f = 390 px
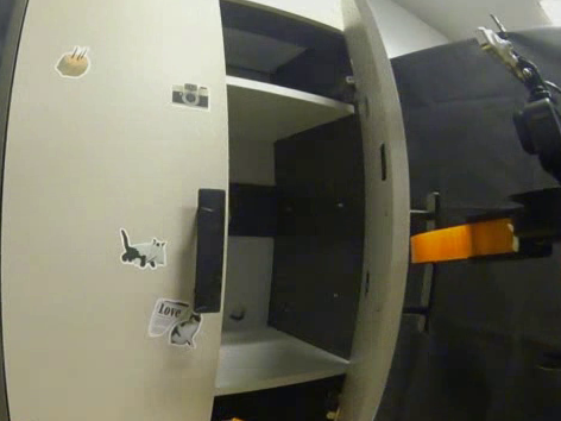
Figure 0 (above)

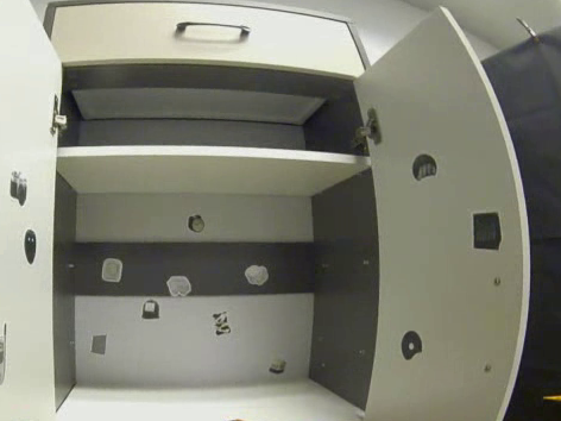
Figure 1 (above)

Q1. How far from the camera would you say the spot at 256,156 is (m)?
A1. 0.551

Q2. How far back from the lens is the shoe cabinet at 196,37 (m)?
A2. 0.540

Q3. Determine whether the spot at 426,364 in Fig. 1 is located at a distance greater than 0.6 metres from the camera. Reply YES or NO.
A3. NO.

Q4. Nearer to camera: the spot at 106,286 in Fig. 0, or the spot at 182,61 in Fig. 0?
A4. spot at 106,286 in Fig. 0

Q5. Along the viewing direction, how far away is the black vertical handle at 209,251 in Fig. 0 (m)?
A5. 0.384

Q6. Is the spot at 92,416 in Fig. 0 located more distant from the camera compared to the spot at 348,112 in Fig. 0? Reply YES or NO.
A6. NO.

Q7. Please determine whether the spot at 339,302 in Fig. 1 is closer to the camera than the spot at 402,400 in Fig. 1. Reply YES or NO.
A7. NO.

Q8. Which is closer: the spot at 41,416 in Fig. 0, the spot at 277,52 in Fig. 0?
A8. spot at 41,416 in Fig. 0

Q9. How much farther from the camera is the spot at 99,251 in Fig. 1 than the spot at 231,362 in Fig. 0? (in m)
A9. 0.145

